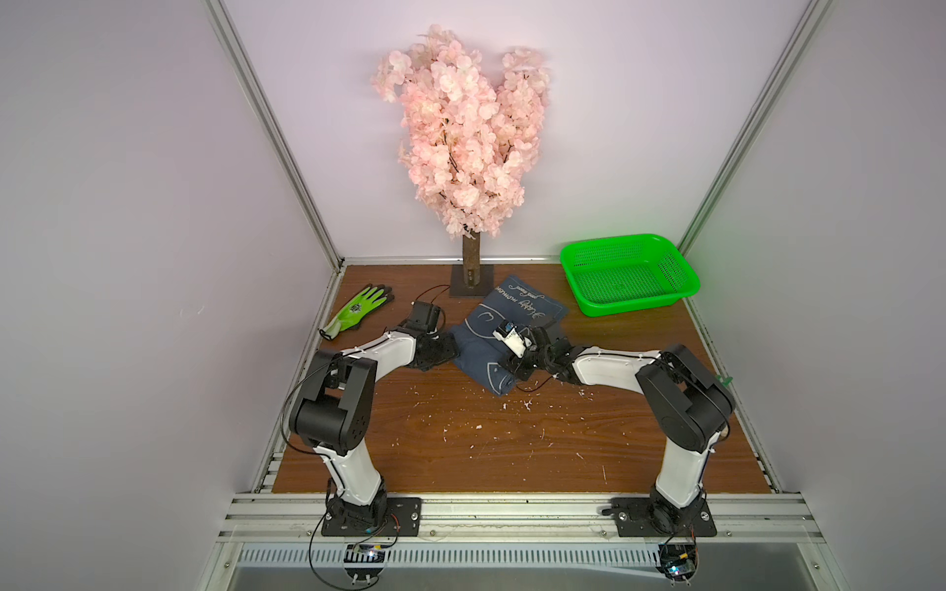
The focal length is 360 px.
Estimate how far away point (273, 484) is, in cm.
80.5
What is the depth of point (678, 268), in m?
1.113
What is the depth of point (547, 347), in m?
0.754
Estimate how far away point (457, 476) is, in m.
0.814
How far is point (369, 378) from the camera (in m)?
0.512
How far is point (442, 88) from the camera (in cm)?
60.4
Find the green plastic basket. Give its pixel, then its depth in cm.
(630, 273), 118.6 cm
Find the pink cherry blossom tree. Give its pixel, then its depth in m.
(466, 133), 0.680 m
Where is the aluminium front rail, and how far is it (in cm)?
(466, 517), 76.1 cm
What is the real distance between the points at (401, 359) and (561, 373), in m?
0.316
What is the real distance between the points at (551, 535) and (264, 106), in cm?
115.5
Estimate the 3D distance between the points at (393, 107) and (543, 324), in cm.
53.6
